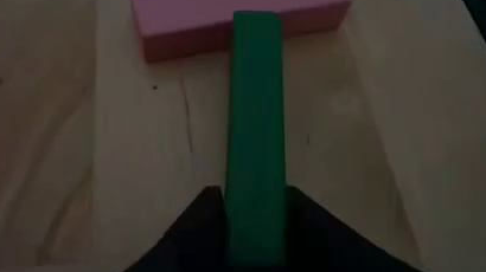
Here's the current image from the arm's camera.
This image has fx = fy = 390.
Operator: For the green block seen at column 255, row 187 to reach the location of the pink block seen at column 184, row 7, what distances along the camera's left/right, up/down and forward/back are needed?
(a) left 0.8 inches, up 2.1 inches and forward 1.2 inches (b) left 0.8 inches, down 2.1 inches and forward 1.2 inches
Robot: a
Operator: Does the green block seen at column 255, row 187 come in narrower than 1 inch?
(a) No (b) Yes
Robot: b
